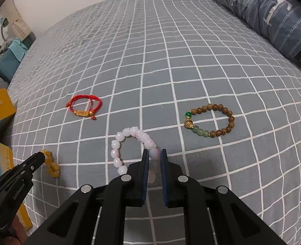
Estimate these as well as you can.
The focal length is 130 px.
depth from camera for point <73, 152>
About 0.169 metres.
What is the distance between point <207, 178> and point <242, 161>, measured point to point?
About 0.051 metres.
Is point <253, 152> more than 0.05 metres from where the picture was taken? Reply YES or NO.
YES.
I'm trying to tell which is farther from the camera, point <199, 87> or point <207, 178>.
Point <199, 87>.
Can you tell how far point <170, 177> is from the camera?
About 0.077 metres.
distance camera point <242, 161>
About 0.128 metres.
